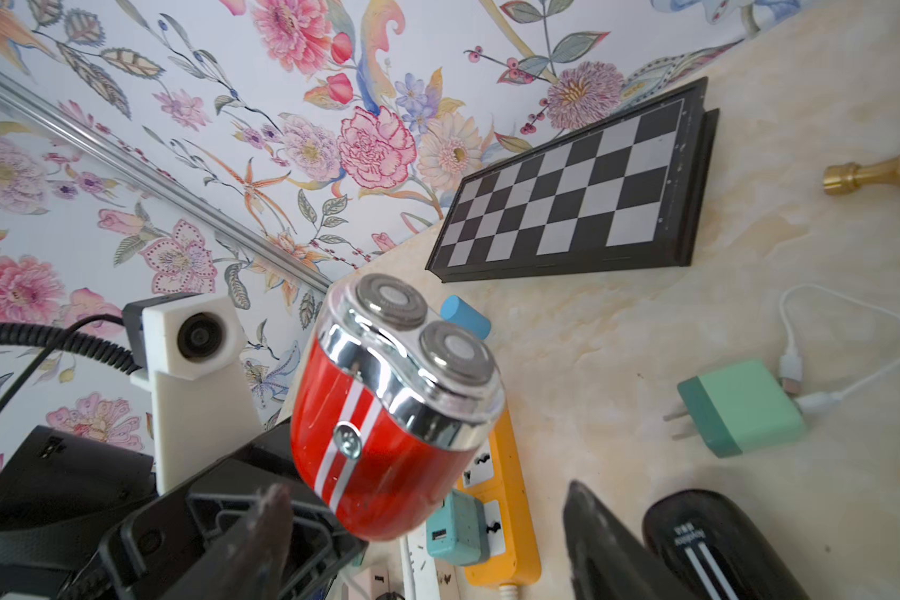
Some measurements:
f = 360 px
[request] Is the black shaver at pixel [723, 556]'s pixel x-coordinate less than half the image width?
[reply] no
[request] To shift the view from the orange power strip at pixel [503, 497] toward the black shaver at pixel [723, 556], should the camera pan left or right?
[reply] right
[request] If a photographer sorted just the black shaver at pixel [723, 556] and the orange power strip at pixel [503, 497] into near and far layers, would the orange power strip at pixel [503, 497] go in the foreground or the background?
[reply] the background
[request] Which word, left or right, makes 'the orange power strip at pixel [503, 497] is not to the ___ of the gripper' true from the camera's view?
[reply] left
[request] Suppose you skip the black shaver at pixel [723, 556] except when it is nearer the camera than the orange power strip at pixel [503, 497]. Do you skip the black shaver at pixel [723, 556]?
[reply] no
